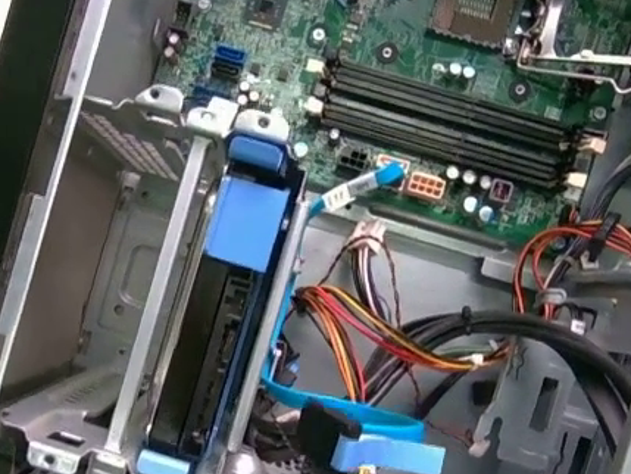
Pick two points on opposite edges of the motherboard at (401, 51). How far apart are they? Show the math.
True span ≈ 24.7 cm
Opposite edges: (179, 1), (613, 99)
Span in the image = √((613 - 179)² + (99 - 1)²) = 445 px
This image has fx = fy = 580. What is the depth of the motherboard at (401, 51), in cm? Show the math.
Distance = focal length · true span / span in the image = 580 · 24.7 / 445 = 32.2 cm
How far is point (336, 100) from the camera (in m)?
0.33
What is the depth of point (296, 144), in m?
0.32
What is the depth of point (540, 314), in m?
0.31
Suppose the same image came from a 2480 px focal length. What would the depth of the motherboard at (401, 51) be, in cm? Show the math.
Distance = focal length · true span / span in the image = 2480 · 24.7 / 445 = 137.7 cm
